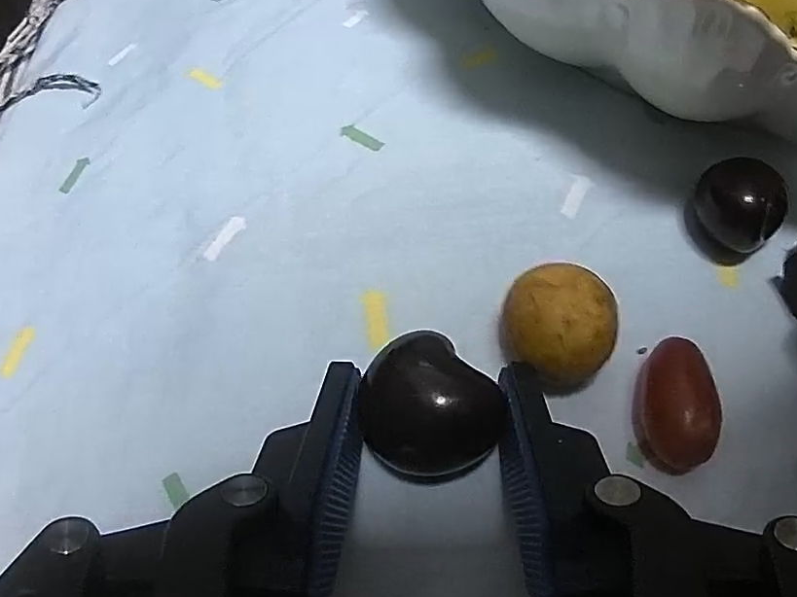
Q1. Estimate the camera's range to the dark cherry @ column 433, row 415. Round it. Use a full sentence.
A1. Seen from the camera, the dark cherry @ column 433, row 415 lies at a depth of 0.10 m.

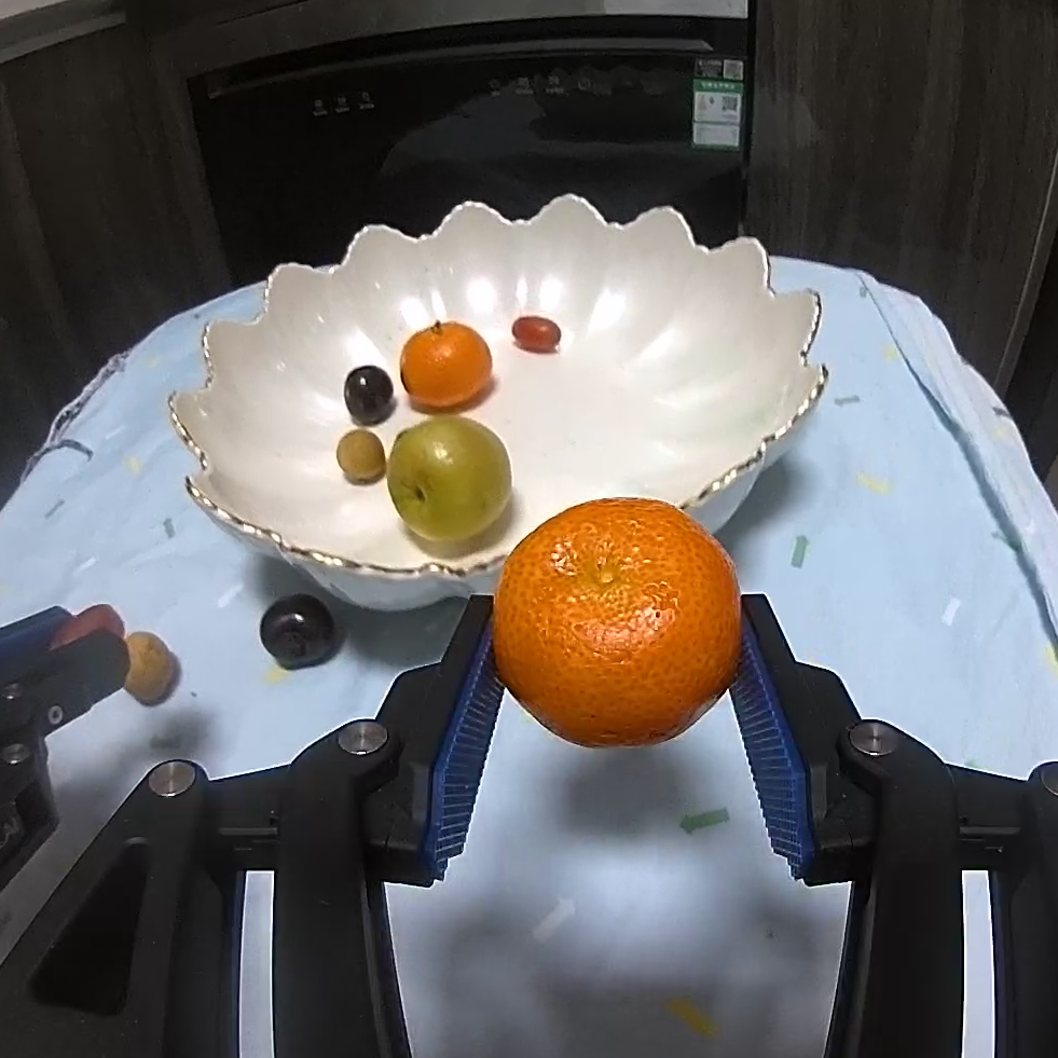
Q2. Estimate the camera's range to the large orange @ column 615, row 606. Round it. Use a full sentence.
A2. Seen from the camera, the large orange @ column 615, row 606 lies at a depth of 0.10 m.

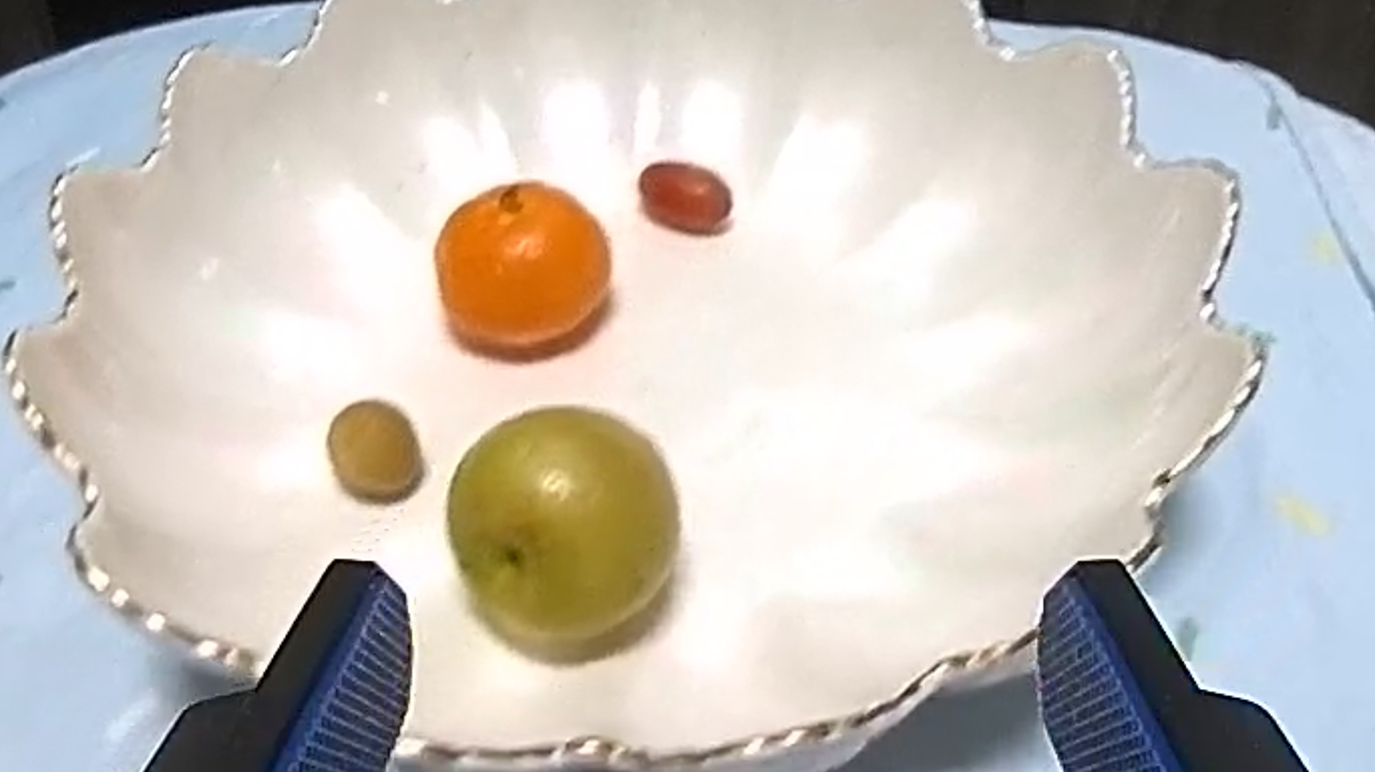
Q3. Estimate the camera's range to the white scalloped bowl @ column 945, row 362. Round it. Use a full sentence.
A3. Seen from the camera, the white scalloped bowl @ column 945, row 362 lies at a depth of 0.32 m.

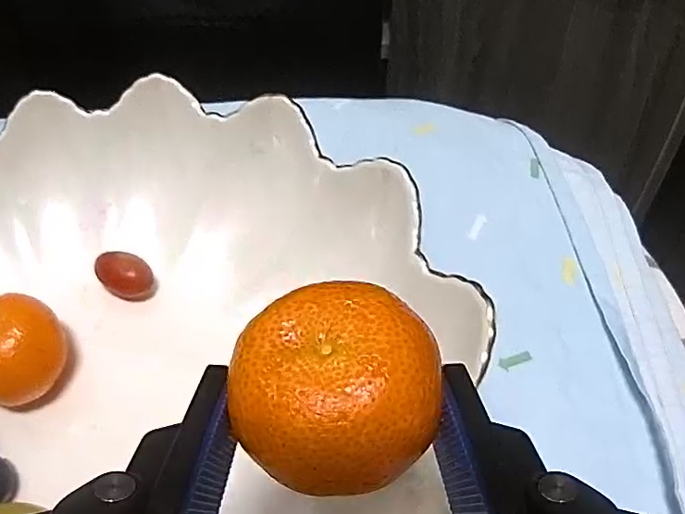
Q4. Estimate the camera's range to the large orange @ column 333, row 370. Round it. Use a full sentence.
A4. Seen from the camera, the large orange @ column 333, row 370 lies at a depth of 0.10 m.

